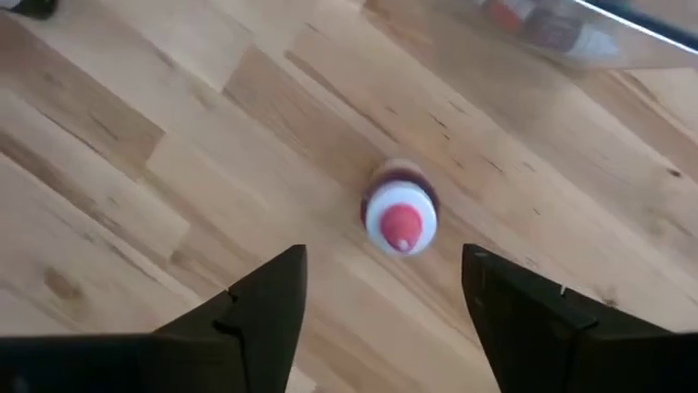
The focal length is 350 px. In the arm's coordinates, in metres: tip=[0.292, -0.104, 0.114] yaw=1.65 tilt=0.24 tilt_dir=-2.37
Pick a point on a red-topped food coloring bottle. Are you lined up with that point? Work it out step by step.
Red-topped food coloring bottle: pixel (398, 218)
Spot straight below the gripper: (388, 243)
Error right in the picture ~ 0.003 m
Error up in the picture ~ 0.008 m
Picture right, in the arm's axes = (cos(yaw), sin(yaw)) = (cos(1.65), sin(1.65)) = (-0.079, 0.997)
Picture up, in the arm's axes = (-sin(yaw), cos(yaw)) = (-0.997, -0.079)
Move = error right * picture right + error up * picture up = 0.003 * (-0.079, 0.997) + 0.008 * (-0.997, -0.079) = (-0.008, 0.002) m
New position = tip + move = (0.292, -0.104) + (-0.008, 0.002) = (0.284, -0.102) m
Length of the move = sqrt((-0.008)**2 + 0.002**2) = 0.008 m
Lined up (within 0.02 m)? 0.008 < 0.02, so yes
